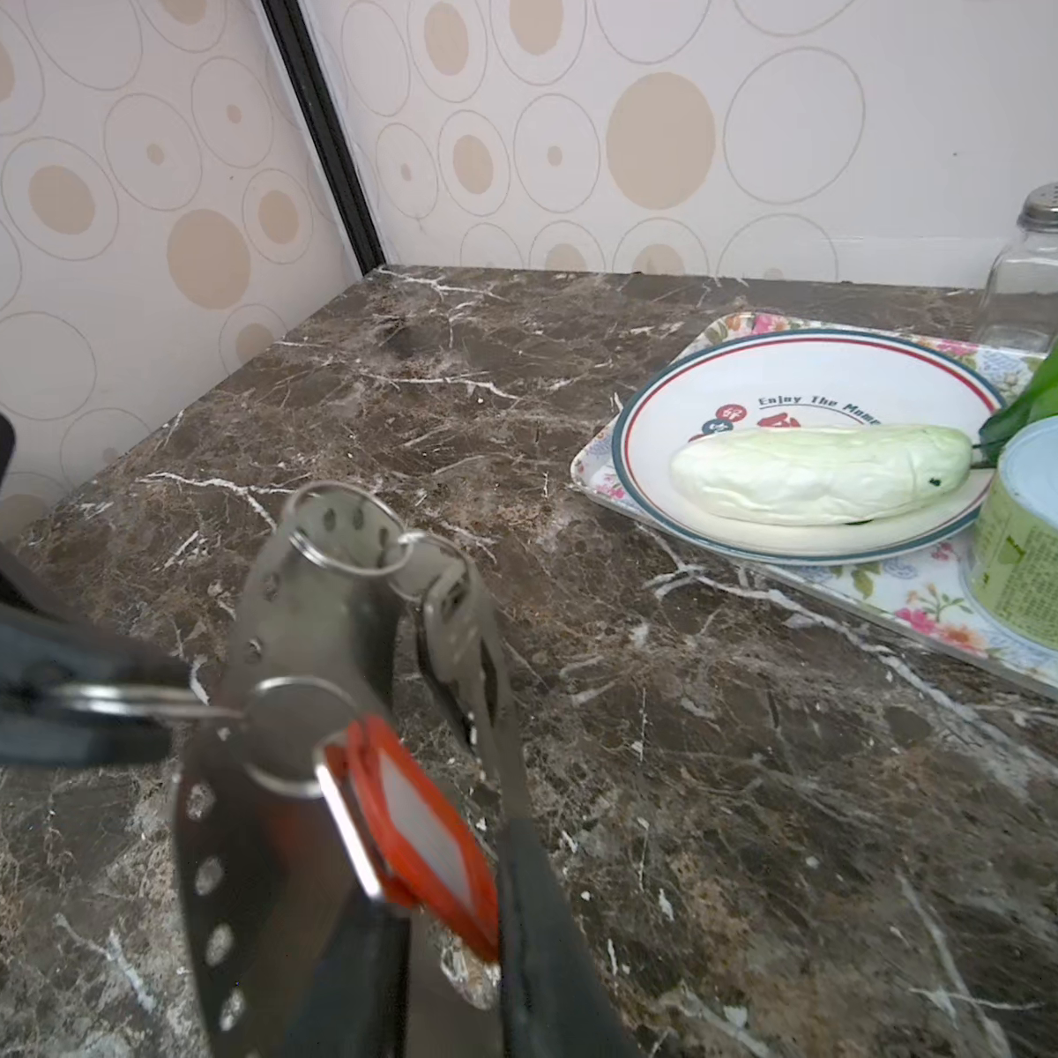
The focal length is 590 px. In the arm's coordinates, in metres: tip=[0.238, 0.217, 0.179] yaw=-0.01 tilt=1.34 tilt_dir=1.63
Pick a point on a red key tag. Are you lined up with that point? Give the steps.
Red key tag: at (417, 830)
Where the gripper would land, going straight down: (455, 863)
Offset right in the picture ≈ -0.001 m
Offset up in the picture ≈ -0.003 m
Picture right, in the arm's axes = (cos(yaw), sin(yaw)) = (cos(-0.01), sin(-0.01)) = (1.000, -0.010)
Picture up, in the arm's axes = (-sin(yaw), cos(yaw)) = (0.010, 1.000)
Move = offset right × picture right + offset up × picture up = -0.001 × (1.000, -0.010) + (-0.003) × (0.010, 1.000) = (-0.001, -0.003) m
Target = tip + move = (0.238, 0.217) + (-0.001, -0.003) = (0.237, 0.214) m
Distance to move = √((-0.001)² + (-0.003)²) = 0.003 m
Lined up (within 0.02 m)? 0.003 < 0.02, so yes
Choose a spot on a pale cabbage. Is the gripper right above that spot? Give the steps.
Pale cabbage: at (816, 470)
Where the gripper would land, going straight down: (455, 863)
Offset right in the picture ≈ 0.148 m
Offset up in the picture ≈ 0.196 m
Picture right, in the arm's axes = (cos(yaw), sin(yaw)) = (cos(-0.01), sin(-0.01)) = (1.000, -0.010)
Picture up, in the arm's axes = (-sin(yaw), cos(yaw)) = (0.010, 1.000)
Move = offset right × picture right + offset up × picture up = 0.148 × (1.000, -0.010) + 0.196 × (0.010, 1.000) = (0.150, 0.195) m
Target = tip + move = (0.238, 0.217) + (0.150, 0.195) = (0.388, 0.412) m
Distance to move = √(0.150² + 0.195²) = 0.246 m
Lined up (within 0.02 m)? 0.246 ≥ 0.02, so no
